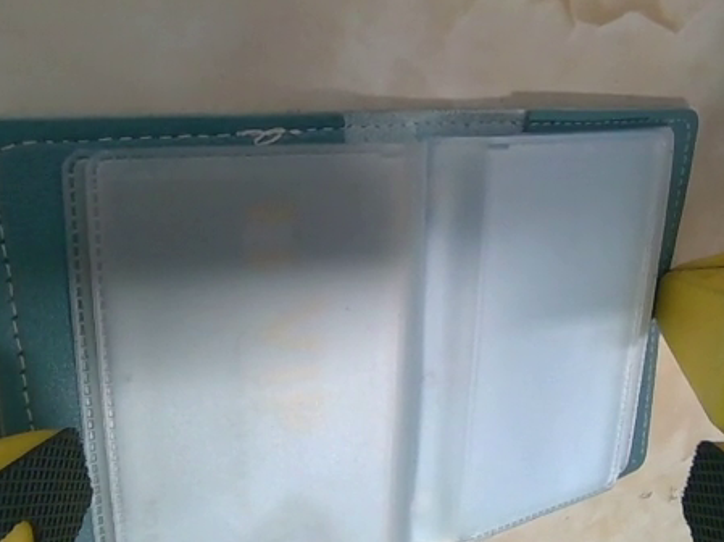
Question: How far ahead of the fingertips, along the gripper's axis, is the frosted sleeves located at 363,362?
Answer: roughly 1.2in

